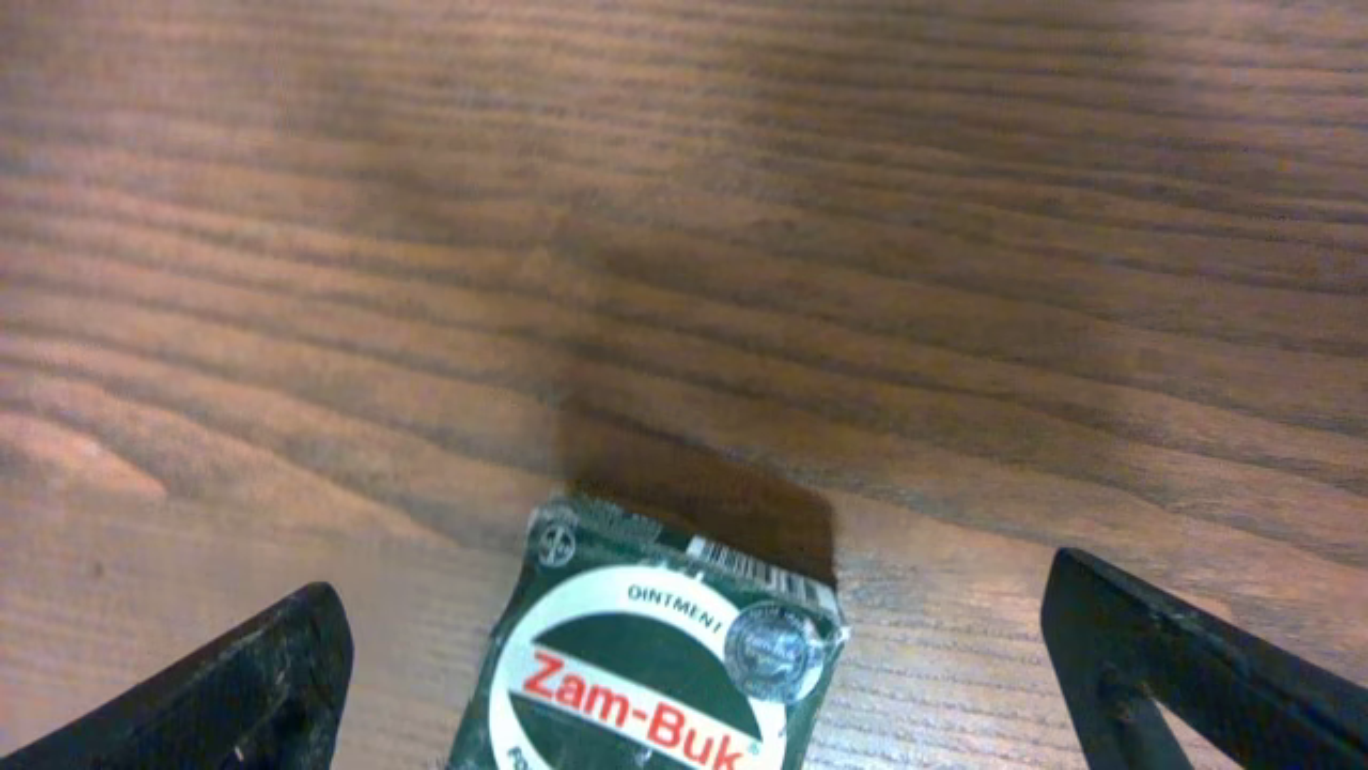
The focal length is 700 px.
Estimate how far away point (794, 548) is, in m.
0.150
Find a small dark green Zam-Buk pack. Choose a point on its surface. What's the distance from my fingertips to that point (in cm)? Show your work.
Where the fingertips would meet: pixel (676, 637), depth ~ 9.5 cm
Small dark green Zam-Buk pack: pixel (667, 644), depth ~ 12.8 cm
Ahead = object depth - fingertip depth = 12.8 - 9.5 = 3.3 cm
Right of the fingertips ~ -0.2 cm
Down from the fingertips ~ 1.4 cm
Straight-line distance = sqrt(ahead**2 + right**2 + down**2) = sqrt(3.3**2 + (-0.2)**2 + 1.4**2) = 3.6 cm
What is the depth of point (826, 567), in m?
0.149
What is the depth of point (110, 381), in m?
0.179
